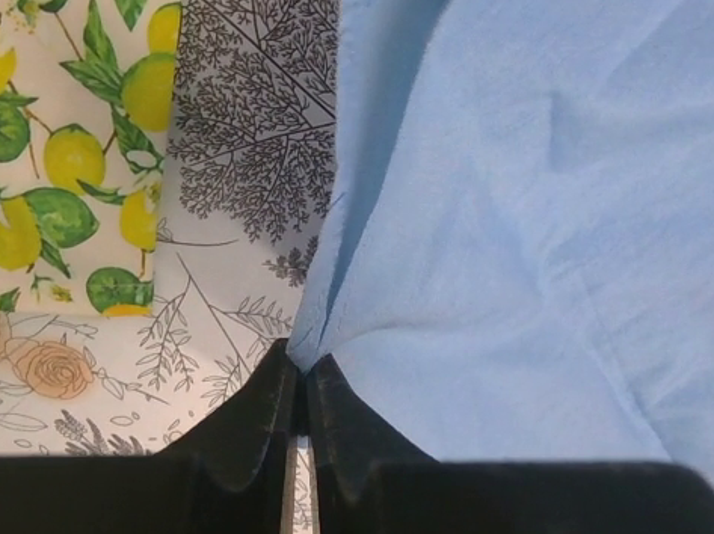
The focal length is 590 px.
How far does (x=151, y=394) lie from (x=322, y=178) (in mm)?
111

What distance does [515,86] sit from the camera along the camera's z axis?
0.195 meters

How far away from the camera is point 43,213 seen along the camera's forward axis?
0.180 metres

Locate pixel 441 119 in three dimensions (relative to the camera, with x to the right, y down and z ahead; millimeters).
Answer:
(26, -46, 192)

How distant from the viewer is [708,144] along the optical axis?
219mm

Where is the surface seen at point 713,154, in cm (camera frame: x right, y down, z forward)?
(12.7, -4.0, 22.2)

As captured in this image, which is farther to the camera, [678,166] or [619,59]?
[678,166]

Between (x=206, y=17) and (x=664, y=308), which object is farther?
(x=664, y=308)

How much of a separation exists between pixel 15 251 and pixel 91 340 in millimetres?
49

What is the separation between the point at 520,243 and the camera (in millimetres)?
220

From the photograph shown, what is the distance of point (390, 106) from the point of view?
0.182 m

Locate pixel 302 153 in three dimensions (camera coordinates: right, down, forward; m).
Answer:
(-0.019, -0.039, 0.203)

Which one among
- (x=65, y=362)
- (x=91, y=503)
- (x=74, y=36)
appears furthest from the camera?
(x=65, y=362)

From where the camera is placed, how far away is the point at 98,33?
159 millimetres

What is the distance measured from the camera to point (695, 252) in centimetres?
23.9

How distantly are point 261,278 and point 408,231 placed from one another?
0.191 ft

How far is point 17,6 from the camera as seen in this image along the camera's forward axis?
154 mm

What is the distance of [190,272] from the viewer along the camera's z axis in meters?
0.214

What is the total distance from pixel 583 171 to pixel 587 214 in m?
0.017

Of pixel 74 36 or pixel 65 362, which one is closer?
pixel 74 36

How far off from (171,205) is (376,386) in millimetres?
103

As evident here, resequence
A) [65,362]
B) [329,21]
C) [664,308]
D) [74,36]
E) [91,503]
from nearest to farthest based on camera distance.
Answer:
[91,503], [74,36], [329,21], [65,362], [664,308]

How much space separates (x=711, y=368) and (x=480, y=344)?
0.108 meters
